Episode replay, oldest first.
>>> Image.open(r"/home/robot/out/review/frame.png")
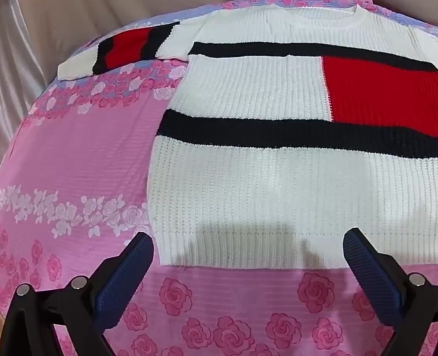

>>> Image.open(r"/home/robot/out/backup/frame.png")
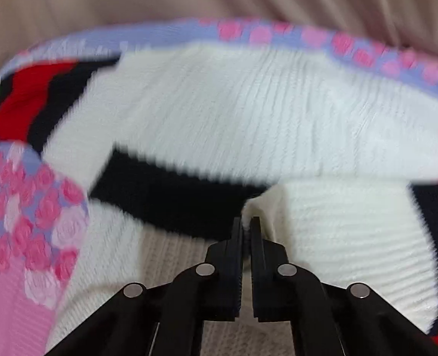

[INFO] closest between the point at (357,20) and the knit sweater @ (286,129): the knit sweater @ (286,129)
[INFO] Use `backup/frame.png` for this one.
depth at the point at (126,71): 235 mm
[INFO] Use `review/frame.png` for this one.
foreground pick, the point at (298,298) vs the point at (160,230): the point at (298,298)
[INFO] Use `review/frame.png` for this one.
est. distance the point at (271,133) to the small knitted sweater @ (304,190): 83 mm
